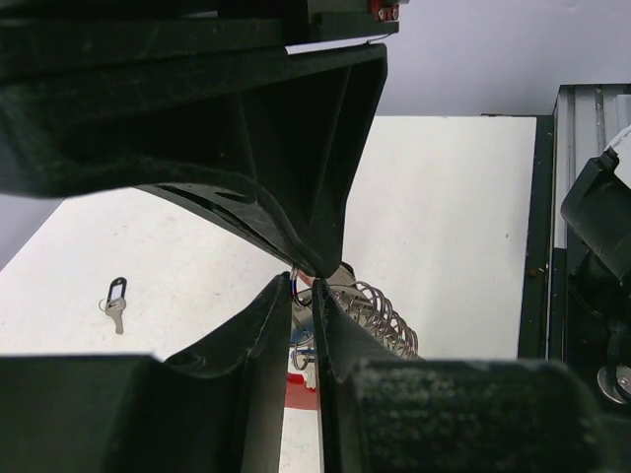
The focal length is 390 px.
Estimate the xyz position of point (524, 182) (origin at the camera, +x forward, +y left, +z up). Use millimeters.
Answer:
(435, -238, 66)

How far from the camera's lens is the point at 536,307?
0.35 m

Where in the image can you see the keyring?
(380,315)

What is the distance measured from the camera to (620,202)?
0.767ft

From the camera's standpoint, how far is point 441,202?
448mm

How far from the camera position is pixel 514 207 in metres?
0.42

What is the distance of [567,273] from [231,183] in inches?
15.03

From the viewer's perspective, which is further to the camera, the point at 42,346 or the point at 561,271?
the point at 42,346

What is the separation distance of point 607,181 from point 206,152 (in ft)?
0.89

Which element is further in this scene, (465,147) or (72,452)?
(465,147)

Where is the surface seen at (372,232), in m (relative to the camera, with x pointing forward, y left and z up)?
(0.447, -0.068, 0.010)

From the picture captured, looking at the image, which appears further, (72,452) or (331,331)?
(331,331)

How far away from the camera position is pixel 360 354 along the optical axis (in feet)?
0.26

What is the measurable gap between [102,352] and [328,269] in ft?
1.35

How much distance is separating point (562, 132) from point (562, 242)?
166 millimetres

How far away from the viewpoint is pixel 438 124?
0.53 meters

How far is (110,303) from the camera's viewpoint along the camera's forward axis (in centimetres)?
48.3

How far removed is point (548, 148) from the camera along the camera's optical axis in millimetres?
459
